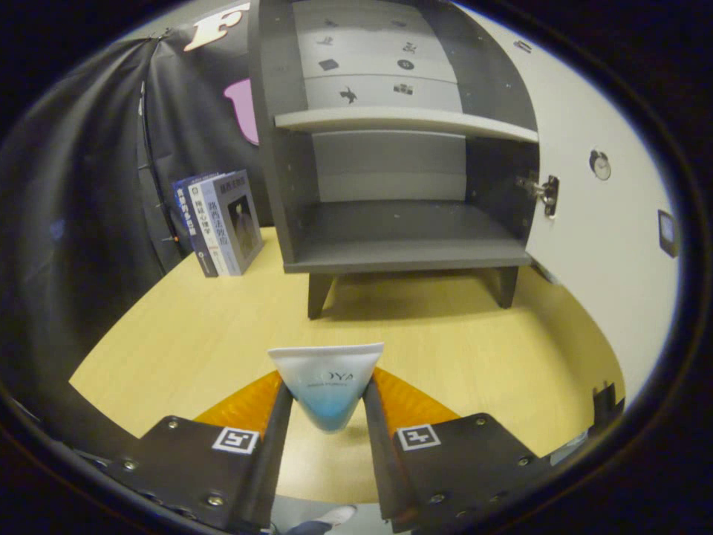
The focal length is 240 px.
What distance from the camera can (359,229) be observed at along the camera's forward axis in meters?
0.40

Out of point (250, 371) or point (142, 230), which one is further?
point (142, 230)

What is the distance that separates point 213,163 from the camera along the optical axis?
58.2cm

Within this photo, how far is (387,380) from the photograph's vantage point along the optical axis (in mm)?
122

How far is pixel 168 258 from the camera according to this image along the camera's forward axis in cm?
71.7

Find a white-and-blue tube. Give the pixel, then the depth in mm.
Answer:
(327,383), 108 mm

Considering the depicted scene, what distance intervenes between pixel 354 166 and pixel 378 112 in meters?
0.29

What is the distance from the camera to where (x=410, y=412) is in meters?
0.09

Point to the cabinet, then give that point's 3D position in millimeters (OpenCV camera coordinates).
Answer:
(401,148), at (105, -297, 471)

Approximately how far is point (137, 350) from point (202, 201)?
0.37 metres

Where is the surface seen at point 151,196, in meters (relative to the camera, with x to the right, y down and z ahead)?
(-0.692, -0.296, 0.581)

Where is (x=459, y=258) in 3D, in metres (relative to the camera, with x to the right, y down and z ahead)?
(0.139, -0.015, 0.308)

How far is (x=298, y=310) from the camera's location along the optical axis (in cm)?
40.9

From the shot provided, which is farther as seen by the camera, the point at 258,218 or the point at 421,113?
the point at 258,218

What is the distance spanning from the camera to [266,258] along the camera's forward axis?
1.915ft

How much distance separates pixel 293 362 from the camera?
0.348 ft

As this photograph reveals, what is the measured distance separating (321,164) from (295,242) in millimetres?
281
